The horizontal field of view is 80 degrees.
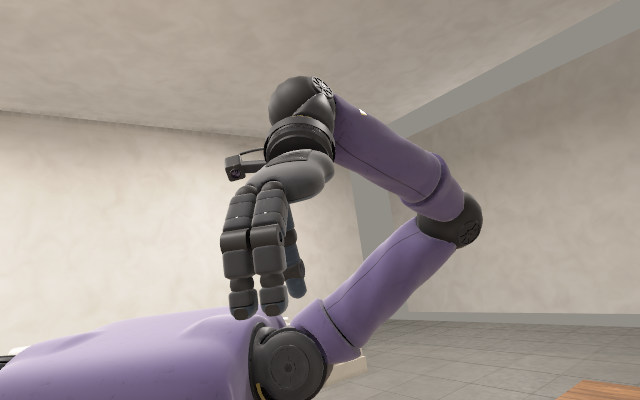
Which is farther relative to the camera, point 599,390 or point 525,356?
point 525,356

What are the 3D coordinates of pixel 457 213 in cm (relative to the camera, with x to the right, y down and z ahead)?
(18.5, 1.8, 50.9)

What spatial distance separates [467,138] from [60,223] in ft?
24.62

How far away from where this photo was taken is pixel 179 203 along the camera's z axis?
6.45 metres

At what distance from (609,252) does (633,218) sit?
631 mm

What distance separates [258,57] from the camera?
4.89 metres

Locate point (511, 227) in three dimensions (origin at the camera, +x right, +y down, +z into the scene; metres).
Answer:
(3.685, 0.529, 7.295)

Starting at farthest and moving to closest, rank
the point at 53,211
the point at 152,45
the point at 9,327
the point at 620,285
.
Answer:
the point at 620,285 → the point at 53,211 → the point at 9,327 → the point at 152,45

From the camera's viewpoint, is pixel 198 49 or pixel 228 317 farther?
pixel 198 49

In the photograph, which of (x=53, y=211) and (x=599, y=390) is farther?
(x=53, y=211)

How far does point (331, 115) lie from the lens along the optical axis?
36.2 centimetres

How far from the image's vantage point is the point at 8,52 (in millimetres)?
4148

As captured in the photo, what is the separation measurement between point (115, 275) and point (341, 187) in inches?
191.01

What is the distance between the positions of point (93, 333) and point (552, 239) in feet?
24.81

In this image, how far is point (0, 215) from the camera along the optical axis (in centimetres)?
504.5

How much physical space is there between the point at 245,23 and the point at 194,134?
314.2cm

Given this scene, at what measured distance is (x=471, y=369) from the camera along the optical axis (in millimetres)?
4201

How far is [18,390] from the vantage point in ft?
1.59

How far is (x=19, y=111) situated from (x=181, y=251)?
3.03 metres

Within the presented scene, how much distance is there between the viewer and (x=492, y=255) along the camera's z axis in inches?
299.39

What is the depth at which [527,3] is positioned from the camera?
454.7cm

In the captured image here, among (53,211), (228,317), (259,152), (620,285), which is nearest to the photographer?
(228,317)

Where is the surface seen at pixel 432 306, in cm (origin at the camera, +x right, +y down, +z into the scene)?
(260.5, 246.6, 877.8)
